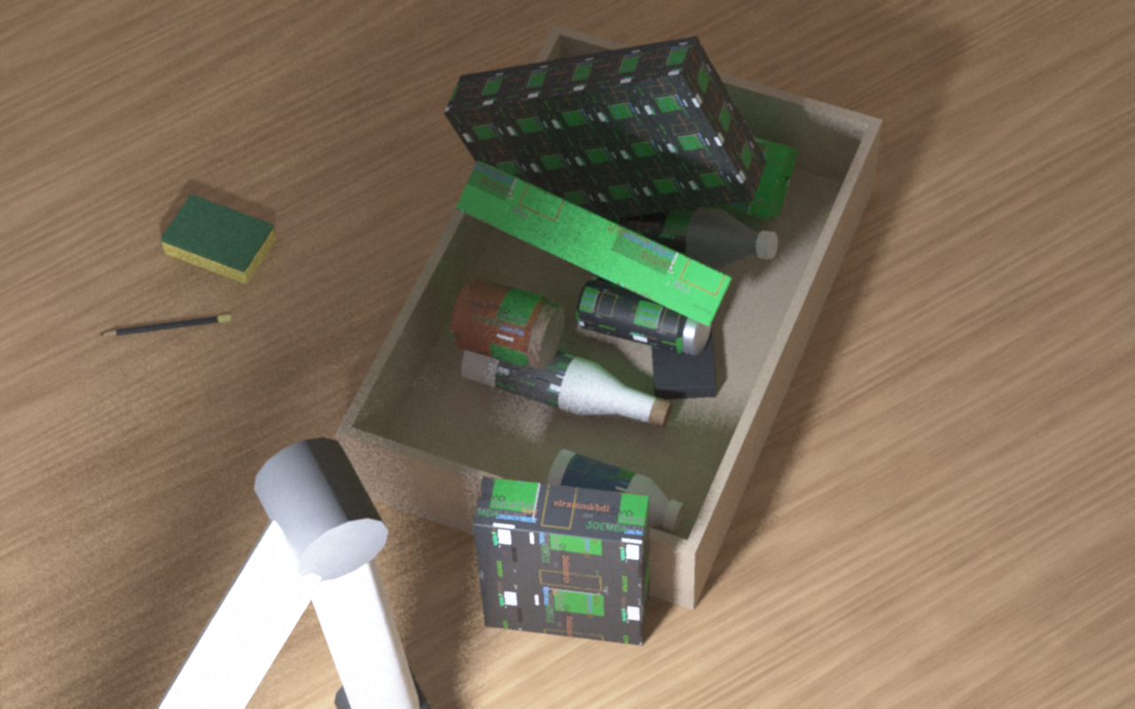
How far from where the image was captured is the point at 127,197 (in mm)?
3040

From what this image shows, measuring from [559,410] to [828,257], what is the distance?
1.117ft

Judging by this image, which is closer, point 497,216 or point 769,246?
point 497,216

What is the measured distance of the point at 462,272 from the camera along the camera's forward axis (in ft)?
9.60

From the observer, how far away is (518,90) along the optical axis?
2.80 metres

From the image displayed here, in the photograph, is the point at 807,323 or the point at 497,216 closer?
the point at 497,216

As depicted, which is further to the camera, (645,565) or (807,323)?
(807,323)

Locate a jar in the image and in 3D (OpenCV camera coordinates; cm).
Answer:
(637,318), at (7.7, -3.9, 283.5)

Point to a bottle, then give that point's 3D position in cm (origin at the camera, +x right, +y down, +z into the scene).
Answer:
[568,386], at (0.1, 3.5, 280.8)

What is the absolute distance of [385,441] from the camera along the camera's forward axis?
2701 millimetres

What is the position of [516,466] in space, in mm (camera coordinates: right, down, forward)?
(-55, 122, 2816)

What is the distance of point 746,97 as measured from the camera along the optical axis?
296.2 cm

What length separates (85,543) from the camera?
278.1 centimetres

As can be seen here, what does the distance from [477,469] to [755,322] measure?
1.188 ft

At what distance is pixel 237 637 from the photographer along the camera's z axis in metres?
2.14

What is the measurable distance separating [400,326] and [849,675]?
0.60 m

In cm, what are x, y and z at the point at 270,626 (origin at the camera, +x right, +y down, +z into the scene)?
(-24.5, 22.4, 214.0)

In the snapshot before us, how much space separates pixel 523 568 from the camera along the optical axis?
259.3cm

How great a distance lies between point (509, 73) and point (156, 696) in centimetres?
76.7
